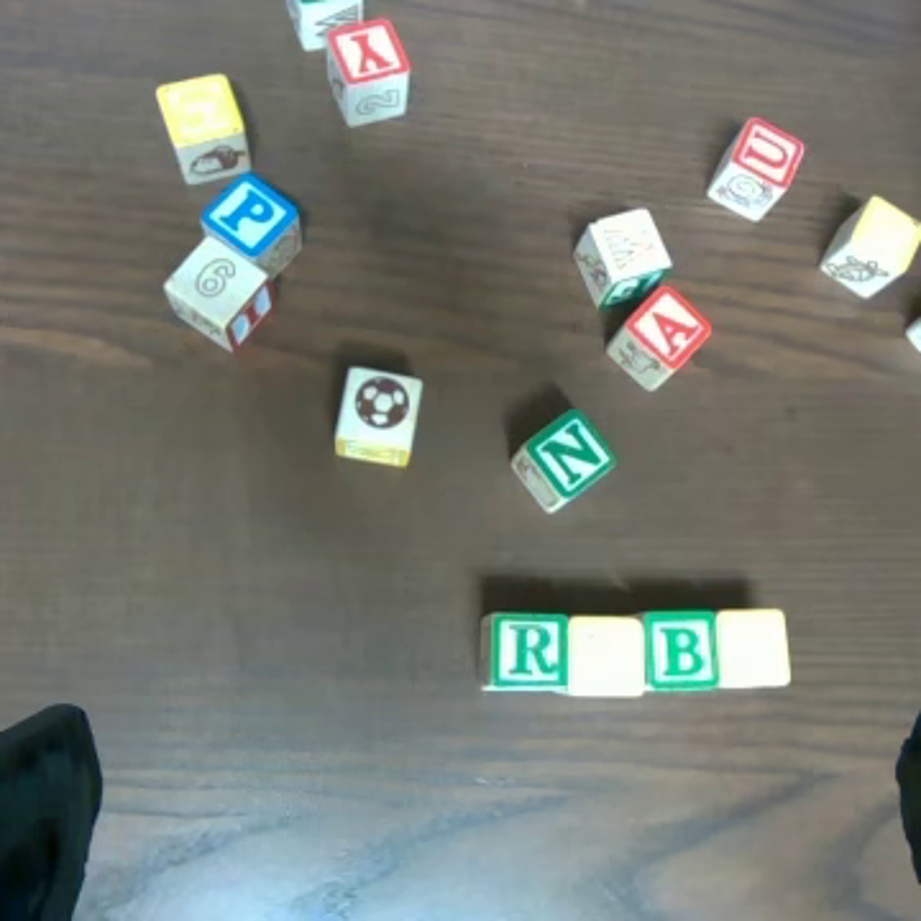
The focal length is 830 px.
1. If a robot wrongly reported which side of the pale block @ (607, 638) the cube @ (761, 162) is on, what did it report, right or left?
Left.
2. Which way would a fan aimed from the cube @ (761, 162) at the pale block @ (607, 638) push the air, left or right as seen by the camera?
Left.
